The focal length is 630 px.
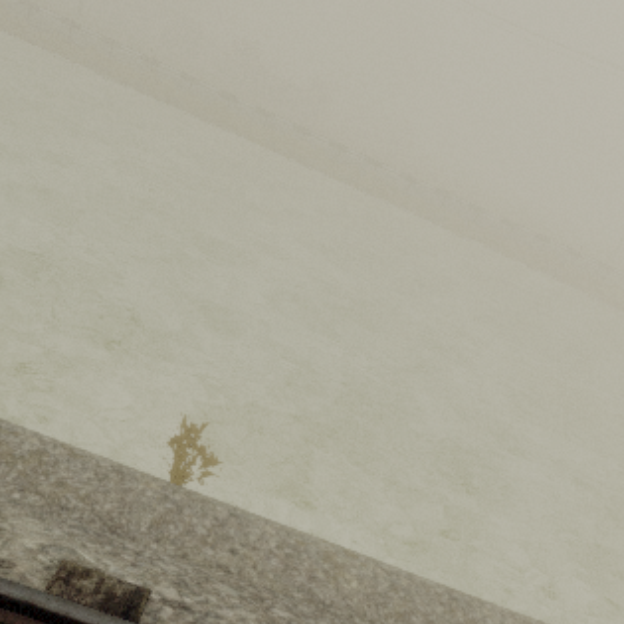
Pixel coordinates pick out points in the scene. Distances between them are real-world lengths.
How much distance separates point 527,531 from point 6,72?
904 inches

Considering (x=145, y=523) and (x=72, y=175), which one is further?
(x=72, y=175)

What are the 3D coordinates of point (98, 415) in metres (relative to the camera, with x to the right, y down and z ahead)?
(-2.54, 1.26, 7.56)

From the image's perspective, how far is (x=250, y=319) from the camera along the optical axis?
39.9 feet

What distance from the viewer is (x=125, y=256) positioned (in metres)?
12.6

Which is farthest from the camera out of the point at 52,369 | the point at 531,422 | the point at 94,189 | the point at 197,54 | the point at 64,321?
the point at 197,54

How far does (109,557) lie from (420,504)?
5.37m

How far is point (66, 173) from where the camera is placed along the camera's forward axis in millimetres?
15867

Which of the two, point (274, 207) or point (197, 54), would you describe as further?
point (197, 54)

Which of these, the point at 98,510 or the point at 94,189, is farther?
the point at 94,189

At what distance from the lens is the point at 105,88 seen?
1129 inches

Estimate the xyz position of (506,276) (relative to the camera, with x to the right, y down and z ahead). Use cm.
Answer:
(838, -141, 2734)

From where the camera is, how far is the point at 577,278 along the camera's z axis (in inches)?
1222

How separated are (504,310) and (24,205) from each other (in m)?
14.5

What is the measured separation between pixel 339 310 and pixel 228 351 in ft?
15.2

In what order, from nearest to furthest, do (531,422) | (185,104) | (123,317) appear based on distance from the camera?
(123,317)
(531,422)
(185,104)

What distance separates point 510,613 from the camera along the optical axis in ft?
17.1

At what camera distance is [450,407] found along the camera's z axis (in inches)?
469

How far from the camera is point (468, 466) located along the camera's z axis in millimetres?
9942

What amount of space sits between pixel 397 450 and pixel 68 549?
6403mm
